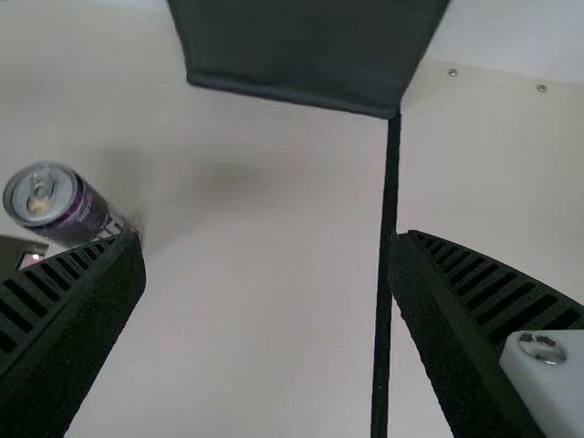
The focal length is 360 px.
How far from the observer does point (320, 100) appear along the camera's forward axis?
48.1 cm

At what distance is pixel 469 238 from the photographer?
444 mm

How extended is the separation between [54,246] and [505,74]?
662mm

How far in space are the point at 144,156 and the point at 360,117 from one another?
0.290 meters

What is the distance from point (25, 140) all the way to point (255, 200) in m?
0.299

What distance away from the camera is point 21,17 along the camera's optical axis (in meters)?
0.506

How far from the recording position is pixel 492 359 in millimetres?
66

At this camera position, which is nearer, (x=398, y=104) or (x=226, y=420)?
(x=226, y=420)

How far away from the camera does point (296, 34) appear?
0.394 metres

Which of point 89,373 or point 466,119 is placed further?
point 466,119

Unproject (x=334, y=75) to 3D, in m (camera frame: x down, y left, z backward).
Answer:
(-0.177, -0.052, -0.442)

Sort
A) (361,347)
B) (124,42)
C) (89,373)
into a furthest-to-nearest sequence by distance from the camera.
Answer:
(124,42) → (361,347) → (89,373)

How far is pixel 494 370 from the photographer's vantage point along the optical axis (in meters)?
0.064

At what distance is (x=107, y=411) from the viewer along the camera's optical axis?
349 mm

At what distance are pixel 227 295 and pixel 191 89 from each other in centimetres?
28.4

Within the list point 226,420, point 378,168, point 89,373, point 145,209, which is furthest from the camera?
point 378,168

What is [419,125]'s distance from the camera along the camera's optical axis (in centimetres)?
49.8

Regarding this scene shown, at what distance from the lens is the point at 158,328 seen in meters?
0.380

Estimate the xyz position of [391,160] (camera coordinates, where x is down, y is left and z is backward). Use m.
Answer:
(-0.077, -0.130, -0.474)

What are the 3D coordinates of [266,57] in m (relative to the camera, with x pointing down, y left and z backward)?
(-0.194, 0.031, -0.432)

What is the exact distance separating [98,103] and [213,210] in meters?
0.218

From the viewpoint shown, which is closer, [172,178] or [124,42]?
[172,178]

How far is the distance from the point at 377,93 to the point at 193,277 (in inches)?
12.70
